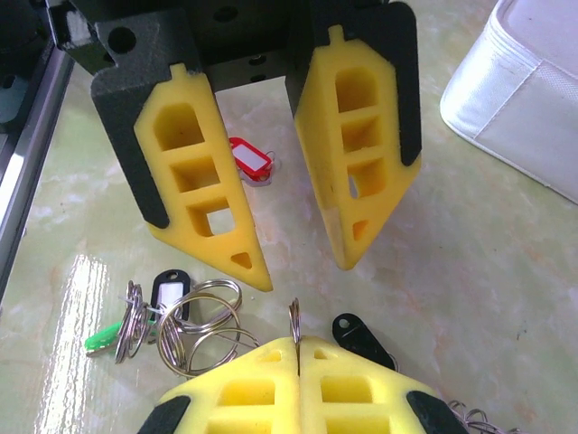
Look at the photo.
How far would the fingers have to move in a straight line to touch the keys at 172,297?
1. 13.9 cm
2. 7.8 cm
1. 13.9 cm
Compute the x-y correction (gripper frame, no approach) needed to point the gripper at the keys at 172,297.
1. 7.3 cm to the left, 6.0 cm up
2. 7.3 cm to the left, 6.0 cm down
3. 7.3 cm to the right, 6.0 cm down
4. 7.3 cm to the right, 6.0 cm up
2. 7.3 cm to the left, 6.0 cm down
